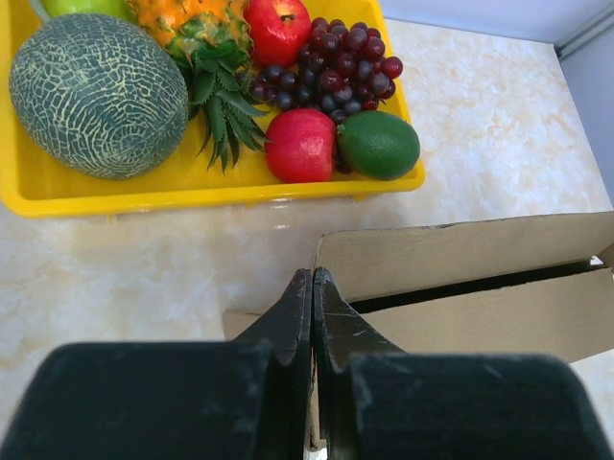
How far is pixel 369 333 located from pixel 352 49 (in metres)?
0.338

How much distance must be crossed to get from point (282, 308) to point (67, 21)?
265 millimetres

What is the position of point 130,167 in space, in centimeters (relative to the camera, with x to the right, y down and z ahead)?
(-13.8, -4.8, 28.4)

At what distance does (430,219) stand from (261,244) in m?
0.223

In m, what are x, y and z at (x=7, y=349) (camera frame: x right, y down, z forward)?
(-0.232, 0.090, 0.282)

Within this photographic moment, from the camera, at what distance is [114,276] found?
322 millimetres

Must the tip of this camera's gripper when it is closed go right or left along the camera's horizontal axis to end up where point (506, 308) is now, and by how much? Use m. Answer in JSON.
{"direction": "right", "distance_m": 0.118}

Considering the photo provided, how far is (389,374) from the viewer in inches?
1.27

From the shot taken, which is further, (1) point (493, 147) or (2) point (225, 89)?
(1) point (493, 147)

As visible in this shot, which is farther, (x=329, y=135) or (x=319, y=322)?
(x=329, y=135)

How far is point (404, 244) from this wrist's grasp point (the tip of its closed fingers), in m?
0.059

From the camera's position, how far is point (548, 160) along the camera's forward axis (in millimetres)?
600

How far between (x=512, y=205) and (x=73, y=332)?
1.814ft

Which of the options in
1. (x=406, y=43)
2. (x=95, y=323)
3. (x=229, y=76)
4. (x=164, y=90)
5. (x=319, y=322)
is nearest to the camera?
(x=319, y=322)

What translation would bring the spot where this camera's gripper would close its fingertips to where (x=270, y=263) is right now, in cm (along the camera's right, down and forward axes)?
(-4.3, 1.4, 23.0)

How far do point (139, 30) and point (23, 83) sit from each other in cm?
8.7

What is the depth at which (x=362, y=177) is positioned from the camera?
412mm

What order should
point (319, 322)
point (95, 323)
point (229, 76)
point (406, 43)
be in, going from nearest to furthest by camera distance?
point (319, 322) → point (95, 323) → point (229, 76) → point (406, 43)

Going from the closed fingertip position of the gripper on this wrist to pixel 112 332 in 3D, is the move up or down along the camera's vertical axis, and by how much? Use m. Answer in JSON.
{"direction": "down", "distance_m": 0.066}

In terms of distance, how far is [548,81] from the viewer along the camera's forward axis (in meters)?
0.657

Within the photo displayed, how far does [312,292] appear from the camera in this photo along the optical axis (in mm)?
115

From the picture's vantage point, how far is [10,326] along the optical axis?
0.939ft

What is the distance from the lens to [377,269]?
0.185 m

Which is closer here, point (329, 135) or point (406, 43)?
point (329, 135)

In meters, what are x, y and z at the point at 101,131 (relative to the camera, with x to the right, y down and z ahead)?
(-0.142, -0.067, 0.251)

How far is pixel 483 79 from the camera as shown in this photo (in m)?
0.587

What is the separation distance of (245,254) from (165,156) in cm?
12.0
